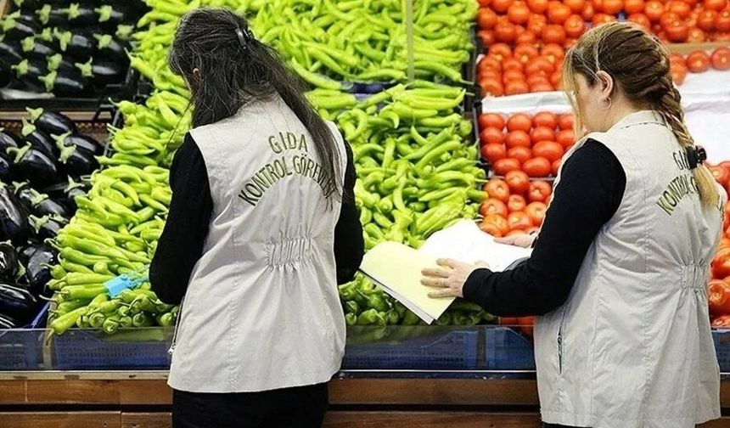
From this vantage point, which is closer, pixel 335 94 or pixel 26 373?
pixel 26 373

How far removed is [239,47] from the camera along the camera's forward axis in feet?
8.16

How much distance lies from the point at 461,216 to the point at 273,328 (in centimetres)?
137

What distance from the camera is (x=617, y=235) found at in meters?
2.41

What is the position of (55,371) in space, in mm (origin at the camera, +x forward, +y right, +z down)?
(3287, -1015, 517)

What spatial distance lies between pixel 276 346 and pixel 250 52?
29.8 inches

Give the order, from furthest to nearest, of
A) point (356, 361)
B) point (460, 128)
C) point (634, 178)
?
point (460, 128) > point (356, 361) > point (634, 178)

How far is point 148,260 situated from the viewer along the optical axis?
355cm

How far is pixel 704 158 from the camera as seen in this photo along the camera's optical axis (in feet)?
8.36

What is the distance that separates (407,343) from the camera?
10.5 feet

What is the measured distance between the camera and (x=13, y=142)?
4.48 meters

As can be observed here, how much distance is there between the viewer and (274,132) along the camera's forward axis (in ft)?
8.22

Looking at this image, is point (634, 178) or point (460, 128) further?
point (460, 128)

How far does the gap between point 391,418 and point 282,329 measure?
0.79 m

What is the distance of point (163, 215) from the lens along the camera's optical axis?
152 inches

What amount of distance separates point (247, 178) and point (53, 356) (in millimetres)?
1245

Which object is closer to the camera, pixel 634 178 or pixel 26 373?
pixel 634 178

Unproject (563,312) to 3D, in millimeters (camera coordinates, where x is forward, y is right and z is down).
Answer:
(2555, 506, 250)

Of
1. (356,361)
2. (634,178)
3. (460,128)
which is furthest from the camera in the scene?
(460,128)

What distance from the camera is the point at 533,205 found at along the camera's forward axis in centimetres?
402

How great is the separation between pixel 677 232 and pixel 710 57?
287 centimetres

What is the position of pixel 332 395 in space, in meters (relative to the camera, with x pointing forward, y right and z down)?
(3.23, -0.11, 0.58)

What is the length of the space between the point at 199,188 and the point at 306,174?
283 mm
